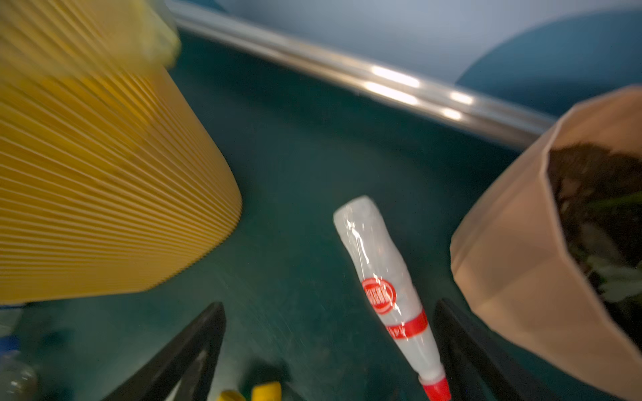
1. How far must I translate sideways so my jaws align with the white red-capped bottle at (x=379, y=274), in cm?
right 6cm
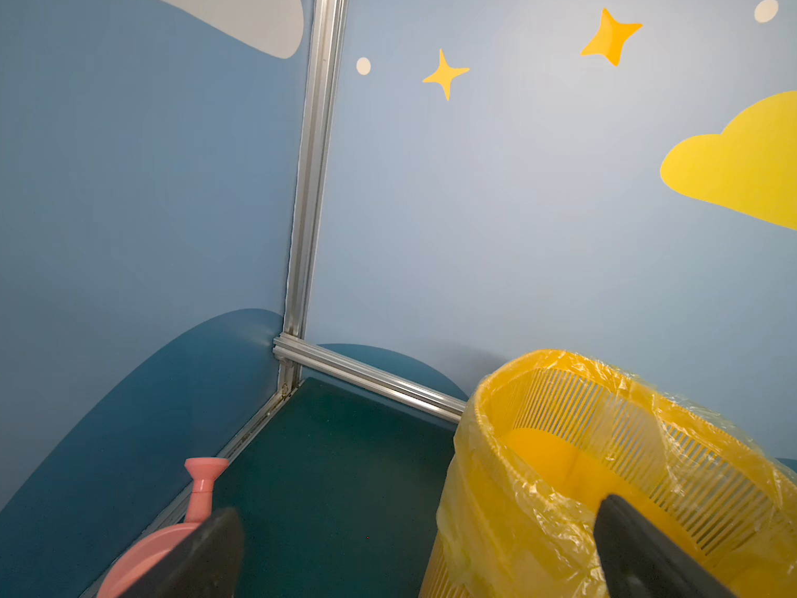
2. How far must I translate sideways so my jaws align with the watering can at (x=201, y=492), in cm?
left 21cm
